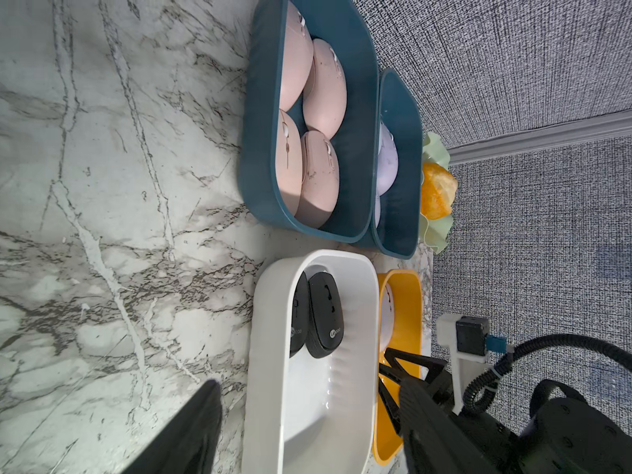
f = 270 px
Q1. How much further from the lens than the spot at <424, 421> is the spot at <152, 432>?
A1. 4.6 inches

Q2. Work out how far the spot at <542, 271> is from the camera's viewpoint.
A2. 25.1 inches

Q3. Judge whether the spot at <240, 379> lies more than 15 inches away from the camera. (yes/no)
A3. No

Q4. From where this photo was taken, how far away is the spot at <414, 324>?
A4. 17.2 inches

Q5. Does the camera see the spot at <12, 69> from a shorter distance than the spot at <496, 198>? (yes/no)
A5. Yes

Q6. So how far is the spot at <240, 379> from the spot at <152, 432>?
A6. 3.1 inches

